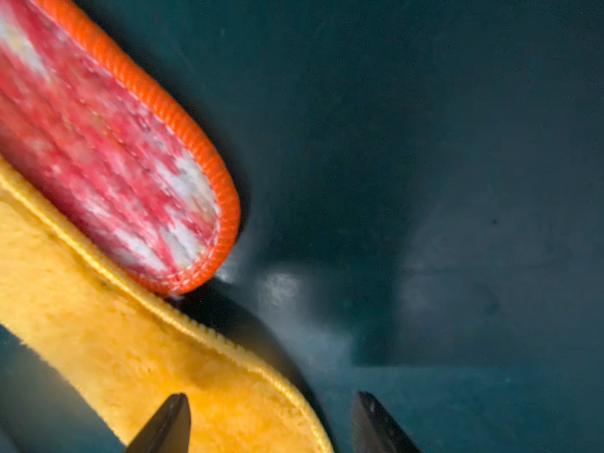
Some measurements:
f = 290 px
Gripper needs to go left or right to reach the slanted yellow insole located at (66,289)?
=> The slanted yellow insole located at (66,289)? left.
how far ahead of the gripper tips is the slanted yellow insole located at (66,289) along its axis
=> 2.3 centimeters more.
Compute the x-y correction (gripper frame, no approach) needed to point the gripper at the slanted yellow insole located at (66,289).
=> It's 7.1 centimeters to the left and 3.0 centimeters up.
